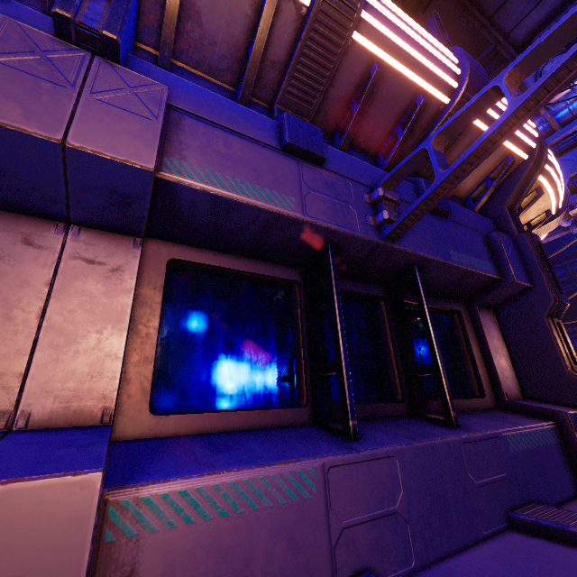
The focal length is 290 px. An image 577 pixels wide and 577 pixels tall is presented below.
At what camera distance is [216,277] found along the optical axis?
2566 millimetres

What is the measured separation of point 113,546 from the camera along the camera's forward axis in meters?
1.14

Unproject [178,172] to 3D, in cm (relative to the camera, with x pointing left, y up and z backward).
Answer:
(73, 77, -192)

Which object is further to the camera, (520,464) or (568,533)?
(520,464)

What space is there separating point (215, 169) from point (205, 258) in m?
0.70

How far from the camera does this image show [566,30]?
1.74 m

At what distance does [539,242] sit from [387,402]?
3.27 meters

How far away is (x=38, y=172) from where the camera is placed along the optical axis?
1.58 meters

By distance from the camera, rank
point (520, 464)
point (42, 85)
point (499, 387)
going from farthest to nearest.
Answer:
point (499, 387), point (520, 464), point (42, 85)

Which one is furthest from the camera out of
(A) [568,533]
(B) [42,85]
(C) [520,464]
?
(C) [520,464]

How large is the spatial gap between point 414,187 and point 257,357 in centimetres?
269

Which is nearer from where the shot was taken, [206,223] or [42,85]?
[42,85]

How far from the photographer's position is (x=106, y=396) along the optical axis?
164 centimetres

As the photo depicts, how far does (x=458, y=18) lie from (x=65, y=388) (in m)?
79.9

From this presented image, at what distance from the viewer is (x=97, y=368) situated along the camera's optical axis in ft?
5.46

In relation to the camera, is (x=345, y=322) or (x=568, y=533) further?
(x=345, y=322)

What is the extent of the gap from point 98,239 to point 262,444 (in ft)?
5.61

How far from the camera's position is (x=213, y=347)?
2324 millimetres

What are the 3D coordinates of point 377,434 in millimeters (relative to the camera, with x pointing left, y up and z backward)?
(-673, -1104, -2188)

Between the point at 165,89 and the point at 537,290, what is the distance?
464 cm

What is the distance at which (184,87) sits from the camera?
2213mm

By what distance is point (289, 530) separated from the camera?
57.6 inches

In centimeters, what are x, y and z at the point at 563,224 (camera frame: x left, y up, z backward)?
(-889, 206, -934)
